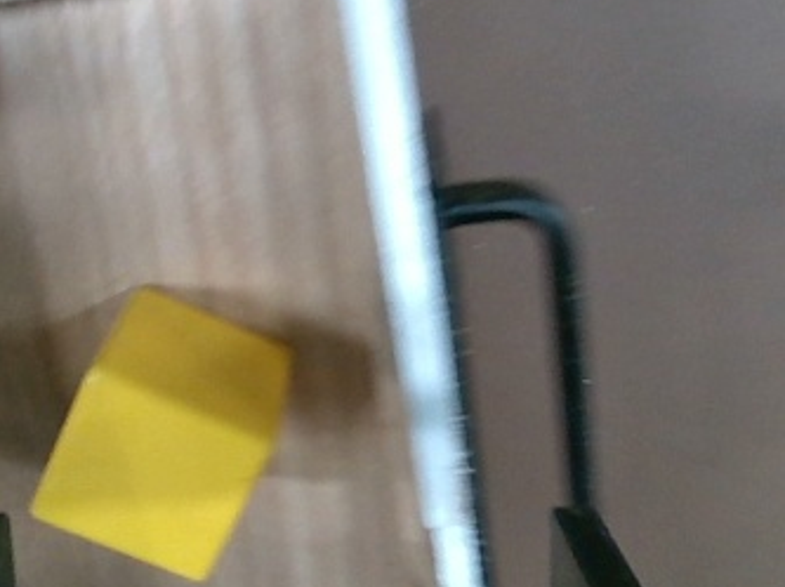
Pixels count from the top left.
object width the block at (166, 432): 4.3 centimeters
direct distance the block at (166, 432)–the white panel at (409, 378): 5.4 centimeters
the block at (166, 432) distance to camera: 19.4 centimeters
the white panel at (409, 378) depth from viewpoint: 18.4 centimeters
